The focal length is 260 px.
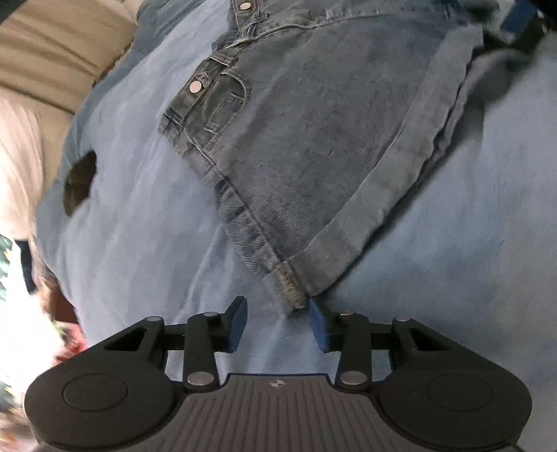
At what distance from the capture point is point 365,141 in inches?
6.65

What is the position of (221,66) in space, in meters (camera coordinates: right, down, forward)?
(-0.068, -0.214, 0.264)

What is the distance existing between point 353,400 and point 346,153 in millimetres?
163

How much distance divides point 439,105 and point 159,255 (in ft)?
1.071

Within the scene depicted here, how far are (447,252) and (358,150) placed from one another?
95 millimetres

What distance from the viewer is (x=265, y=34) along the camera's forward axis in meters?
0.240

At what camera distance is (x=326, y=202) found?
0.177 metres

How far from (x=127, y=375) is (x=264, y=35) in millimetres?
340

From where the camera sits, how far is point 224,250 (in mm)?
230

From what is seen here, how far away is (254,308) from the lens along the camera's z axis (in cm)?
19.2

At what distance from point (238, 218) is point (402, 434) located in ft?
0.647

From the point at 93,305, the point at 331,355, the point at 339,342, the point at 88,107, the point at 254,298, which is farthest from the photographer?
the point at 88,107

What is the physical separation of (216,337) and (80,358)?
2.02 inches

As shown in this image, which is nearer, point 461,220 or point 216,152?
point 461,220

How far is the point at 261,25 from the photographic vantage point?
248mm

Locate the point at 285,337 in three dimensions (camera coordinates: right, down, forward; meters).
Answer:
(0.006, 0.067, 0.166)

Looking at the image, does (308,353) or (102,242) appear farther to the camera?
(102,242)

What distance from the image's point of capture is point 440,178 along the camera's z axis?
0.131 m

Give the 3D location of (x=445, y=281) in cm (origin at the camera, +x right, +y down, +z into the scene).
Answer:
(8.8, 2.3, 11.2)

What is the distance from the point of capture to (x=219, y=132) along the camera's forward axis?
0.830 feet

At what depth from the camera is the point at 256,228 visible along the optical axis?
20.4 cm

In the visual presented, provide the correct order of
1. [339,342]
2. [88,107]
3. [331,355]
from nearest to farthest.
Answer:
[339,342], [331,355], [88,107]
